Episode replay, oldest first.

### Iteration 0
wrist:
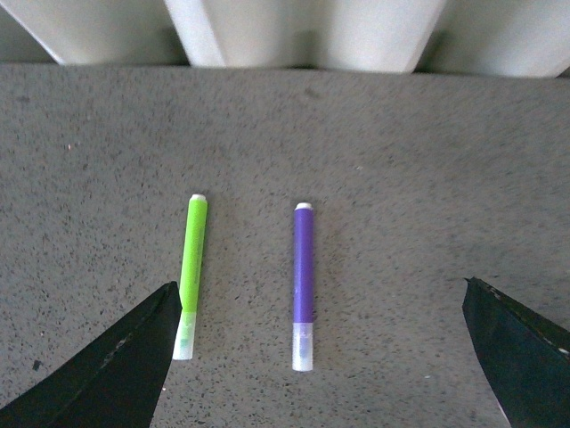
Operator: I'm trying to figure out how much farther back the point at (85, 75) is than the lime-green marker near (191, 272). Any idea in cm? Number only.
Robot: 6.4

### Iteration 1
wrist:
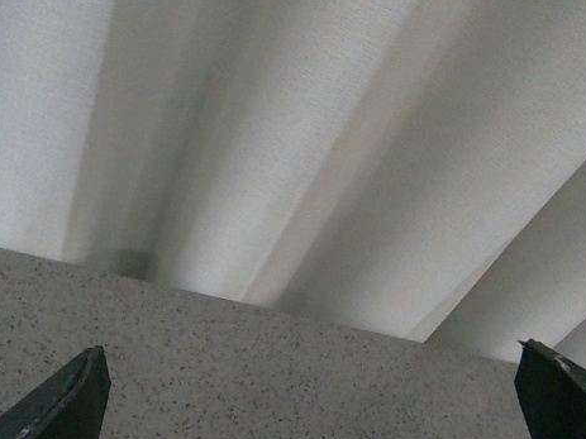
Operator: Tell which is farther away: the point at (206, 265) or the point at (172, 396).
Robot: point at (206, 265)
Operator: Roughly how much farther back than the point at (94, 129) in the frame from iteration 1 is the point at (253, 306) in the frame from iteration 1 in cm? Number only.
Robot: 11.4
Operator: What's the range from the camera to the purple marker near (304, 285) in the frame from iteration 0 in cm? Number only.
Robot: 28.6
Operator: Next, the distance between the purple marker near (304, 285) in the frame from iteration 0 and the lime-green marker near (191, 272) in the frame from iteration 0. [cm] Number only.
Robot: 9.2
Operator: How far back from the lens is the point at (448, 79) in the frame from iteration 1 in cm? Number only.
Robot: 36.4
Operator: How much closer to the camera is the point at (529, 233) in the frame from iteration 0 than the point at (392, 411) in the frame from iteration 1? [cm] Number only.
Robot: 7.1
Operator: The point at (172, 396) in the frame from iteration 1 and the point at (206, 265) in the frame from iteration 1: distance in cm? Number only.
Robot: 11.6
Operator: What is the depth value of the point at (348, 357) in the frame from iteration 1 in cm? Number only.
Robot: 40.9
